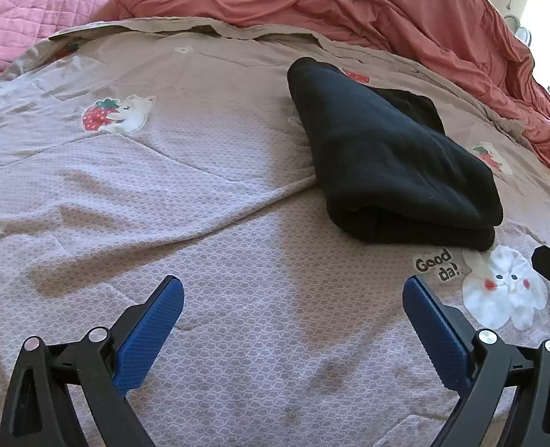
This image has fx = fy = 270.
direct distance the black fleece garment at pixel (393,158)–pixel (277,96) (centimeters): 20.6
direct distance the mauve patterned bed cover at pixel (204,198)–pixel (467,140) (centimeters): 44.7
direct distance pixel (416,270)–pixel (149,112) (centimeters): 30.3
direct distance pixel (82,133)–pixel (485,266) (centimeters): 42.3
depth of the black fleece garment at pixel (393,158) (centimeters): 17.6
